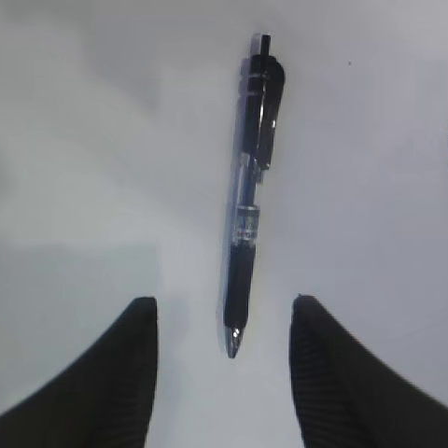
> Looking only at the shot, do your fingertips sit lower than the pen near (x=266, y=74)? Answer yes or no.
yes
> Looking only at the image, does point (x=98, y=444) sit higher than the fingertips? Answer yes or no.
no
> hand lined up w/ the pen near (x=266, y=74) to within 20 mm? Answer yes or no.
no
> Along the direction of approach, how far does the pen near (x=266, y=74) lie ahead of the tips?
4.1 in
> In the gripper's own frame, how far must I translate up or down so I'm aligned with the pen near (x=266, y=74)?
2.2 in up
